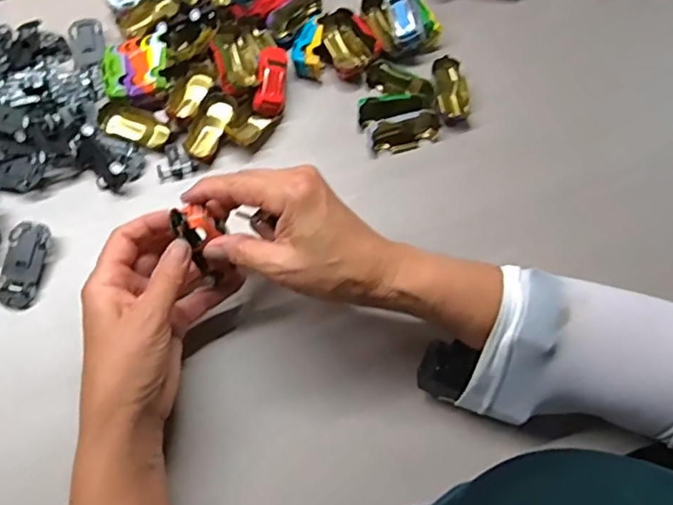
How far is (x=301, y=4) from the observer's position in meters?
0.542

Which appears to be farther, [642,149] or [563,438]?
[642,149]

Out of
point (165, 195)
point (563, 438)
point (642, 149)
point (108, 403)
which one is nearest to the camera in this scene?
point (108, 403)

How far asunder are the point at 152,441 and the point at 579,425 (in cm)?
28.3

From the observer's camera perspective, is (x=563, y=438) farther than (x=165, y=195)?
No

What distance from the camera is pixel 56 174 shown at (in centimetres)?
45.1

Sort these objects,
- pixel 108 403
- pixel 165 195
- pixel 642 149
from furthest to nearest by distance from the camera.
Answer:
pixel 642 149 > pixel 165 195 > pixel 108 403

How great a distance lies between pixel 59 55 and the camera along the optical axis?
1.595ft

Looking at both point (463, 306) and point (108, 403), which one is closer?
point (108, 403)

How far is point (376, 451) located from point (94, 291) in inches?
8.98

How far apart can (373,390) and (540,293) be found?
0.466ft

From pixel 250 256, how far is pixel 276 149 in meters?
0.175

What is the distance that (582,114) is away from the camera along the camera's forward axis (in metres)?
0.674

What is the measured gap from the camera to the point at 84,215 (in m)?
0.449

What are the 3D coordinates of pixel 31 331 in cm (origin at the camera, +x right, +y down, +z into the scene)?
(-23.3, 5.9, 41.1)

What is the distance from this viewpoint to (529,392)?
391mm

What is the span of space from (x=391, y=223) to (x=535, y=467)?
23.3 cm

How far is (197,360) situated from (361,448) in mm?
133

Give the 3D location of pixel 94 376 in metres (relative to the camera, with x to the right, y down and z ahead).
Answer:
(-0.144, 0.072, 0.328)

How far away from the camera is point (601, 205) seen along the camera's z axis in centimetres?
70.3

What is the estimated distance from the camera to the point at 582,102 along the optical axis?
2.196 feet

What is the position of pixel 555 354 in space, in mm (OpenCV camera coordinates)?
(131, 59, 376)

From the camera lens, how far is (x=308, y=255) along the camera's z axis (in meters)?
0.341
